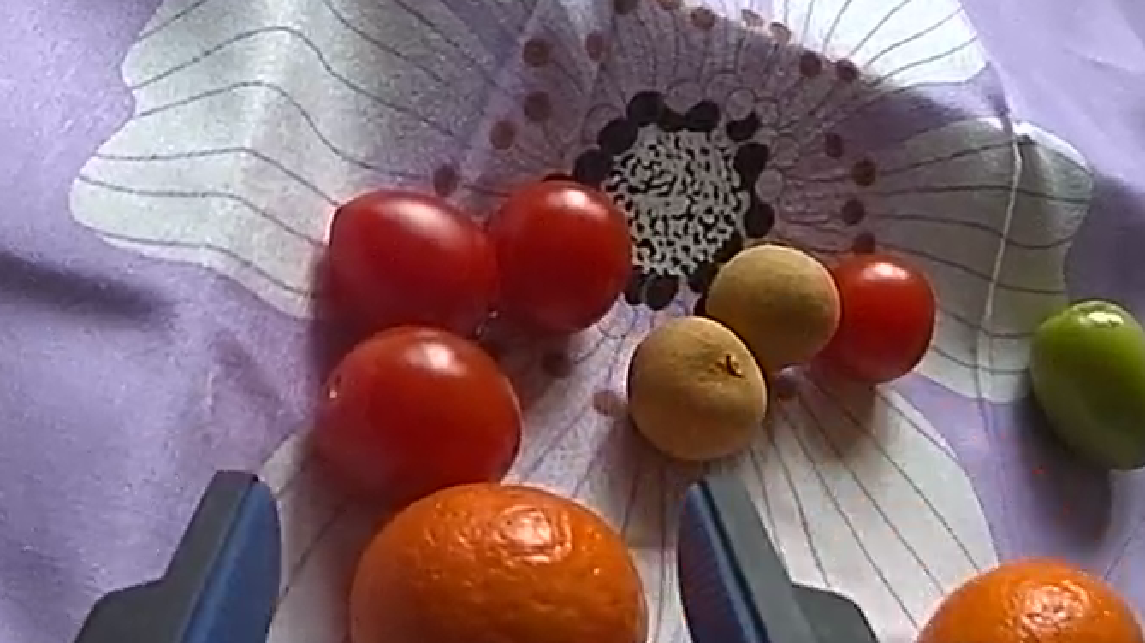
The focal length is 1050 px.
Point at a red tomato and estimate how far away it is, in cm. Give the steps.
Pixel: (420, 412)
Edge pixels: (314, 437), (511, 386)
Span in pixels = √((511 − 314)² + (437 − 386)²) = 203 px
Real span ≈ 3.1 cm
Depth = focal length × real span / span in pixels = 1050 × 3.1 / 203 = 16.0 cm
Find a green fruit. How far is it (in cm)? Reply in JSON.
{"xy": [1094, 365], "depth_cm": 21.9}
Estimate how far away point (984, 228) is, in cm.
23.9
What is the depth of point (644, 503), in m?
0.189
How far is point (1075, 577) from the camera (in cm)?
15.5
